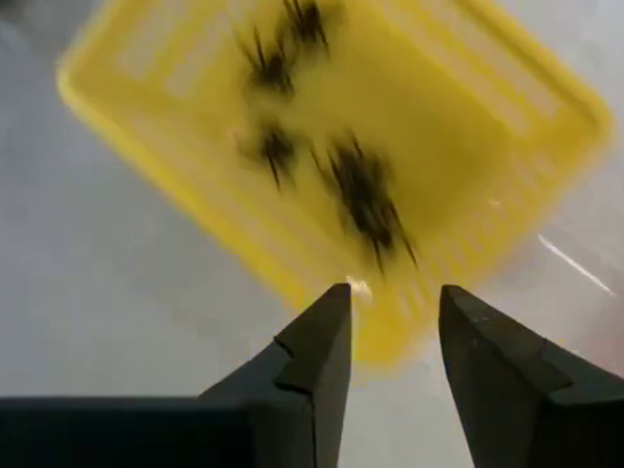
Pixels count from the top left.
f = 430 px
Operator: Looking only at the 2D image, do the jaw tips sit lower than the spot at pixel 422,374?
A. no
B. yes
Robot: A.
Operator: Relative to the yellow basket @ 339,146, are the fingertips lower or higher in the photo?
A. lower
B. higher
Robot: A.
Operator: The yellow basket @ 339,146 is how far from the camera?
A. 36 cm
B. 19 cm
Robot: B.
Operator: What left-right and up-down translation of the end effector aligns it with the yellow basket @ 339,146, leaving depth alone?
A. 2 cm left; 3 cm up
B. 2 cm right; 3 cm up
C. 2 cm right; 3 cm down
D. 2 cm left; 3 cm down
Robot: A.
